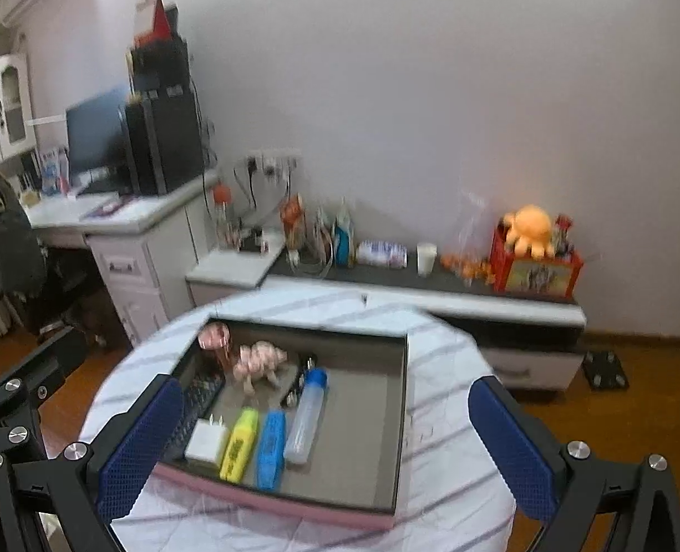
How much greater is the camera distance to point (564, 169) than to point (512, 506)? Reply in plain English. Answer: The additional distance from the camera to point (564, 169), beyond point (512, 506), is 78.6cm.
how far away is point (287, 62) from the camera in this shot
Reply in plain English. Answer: As far as I can tell, point (287, 62) is 107.7cm from the camera.
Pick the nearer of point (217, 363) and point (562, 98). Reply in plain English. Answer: Between point (217, 363) and point (562, 98), the one more in the foreground is point (217, 363).
